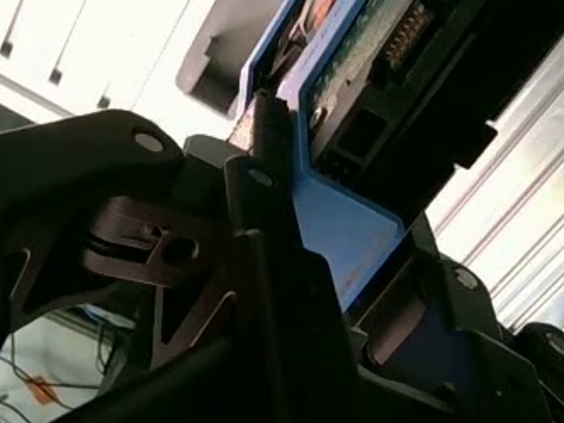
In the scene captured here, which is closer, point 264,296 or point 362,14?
point 264,296

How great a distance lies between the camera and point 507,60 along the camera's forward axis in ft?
0.37

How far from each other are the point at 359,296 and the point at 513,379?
0.05m

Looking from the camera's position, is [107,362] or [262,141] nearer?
[262,141]

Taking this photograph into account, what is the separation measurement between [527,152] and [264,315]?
471 millimetres

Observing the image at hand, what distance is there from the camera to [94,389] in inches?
60.42

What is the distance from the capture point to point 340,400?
0.08 metres

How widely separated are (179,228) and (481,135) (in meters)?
0.06

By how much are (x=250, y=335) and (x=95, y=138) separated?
0.131 ft

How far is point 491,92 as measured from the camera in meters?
0.12

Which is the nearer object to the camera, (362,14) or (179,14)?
(362,14)

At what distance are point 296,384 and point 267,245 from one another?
0.082 feet

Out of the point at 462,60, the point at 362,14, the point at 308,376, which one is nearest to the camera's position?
the point at 308,376

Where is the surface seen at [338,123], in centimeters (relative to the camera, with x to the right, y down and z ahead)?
(1.0, -1.6, 12.4)

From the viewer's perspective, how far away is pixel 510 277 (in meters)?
0.57

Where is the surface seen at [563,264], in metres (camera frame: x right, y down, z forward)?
(0.234, 0.044, 0.559)

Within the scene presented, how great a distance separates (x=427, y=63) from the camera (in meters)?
0.12

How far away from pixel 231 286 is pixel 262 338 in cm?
1.6

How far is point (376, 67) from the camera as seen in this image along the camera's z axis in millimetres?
119

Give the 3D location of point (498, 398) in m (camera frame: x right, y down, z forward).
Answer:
(0.029, 0.025, 0.089)

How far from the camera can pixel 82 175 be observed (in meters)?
0.09

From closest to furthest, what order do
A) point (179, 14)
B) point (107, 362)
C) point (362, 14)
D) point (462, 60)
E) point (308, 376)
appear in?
point (308, 376)
point (462, 60)
point (362, 14)
point (179, 14)
point (107, 362)

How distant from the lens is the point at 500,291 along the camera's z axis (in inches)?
22.66
